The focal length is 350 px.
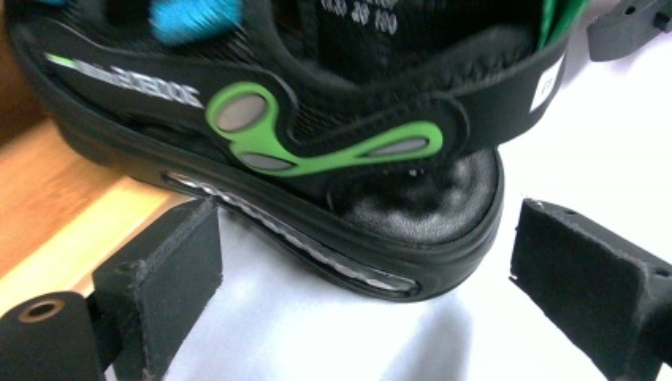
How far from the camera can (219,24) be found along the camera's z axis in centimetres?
7.1

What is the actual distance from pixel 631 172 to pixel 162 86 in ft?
0.588

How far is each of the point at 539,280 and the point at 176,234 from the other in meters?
0.085

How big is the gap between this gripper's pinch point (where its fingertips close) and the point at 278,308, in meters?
0.043

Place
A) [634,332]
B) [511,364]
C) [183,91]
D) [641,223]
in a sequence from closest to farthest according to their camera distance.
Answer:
[634,332]
[183,91]
[511,364]
[641,223]

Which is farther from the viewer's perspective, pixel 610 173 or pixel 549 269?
pixel 610 173

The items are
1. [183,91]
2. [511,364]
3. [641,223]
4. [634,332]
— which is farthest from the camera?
[641,223]

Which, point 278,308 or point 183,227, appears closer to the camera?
point 183,227

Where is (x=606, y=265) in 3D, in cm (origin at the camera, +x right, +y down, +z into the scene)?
(5.2, 1.5, 6.6)

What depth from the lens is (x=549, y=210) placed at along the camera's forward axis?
81mm

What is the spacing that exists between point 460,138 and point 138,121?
9.1cm

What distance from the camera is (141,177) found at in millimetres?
122

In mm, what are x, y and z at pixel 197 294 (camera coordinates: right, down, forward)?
(-34, 25, 83)

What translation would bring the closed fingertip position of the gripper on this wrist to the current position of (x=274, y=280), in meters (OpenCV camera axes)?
(-0.031, 0.024, 0.006)

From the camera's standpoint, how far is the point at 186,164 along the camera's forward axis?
10.3cm

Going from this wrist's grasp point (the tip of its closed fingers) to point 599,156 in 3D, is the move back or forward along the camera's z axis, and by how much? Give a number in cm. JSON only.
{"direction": "forward", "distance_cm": 3.4}

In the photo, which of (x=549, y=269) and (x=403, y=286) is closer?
(x=549, y=269)

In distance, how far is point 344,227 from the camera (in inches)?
3.93

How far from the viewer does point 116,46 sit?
0.086 metres

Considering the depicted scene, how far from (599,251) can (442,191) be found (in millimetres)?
45

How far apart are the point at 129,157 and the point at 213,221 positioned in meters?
0.047

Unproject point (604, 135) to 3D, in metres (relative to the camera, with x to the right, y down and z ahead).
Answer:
(0.121, -0.025, 0.154)

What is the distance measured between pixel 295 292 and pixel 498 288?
0.233 feet

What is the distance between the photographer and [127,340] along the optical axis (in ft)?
0.204

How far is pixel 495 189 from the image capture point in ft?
0.357

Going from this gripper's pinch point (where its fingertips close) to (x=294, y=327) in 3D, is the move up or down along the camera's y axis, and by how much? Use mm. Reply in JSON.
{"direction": "down", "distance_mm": 37}

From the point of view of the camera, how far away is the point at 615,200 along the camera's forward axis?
0.137 meters
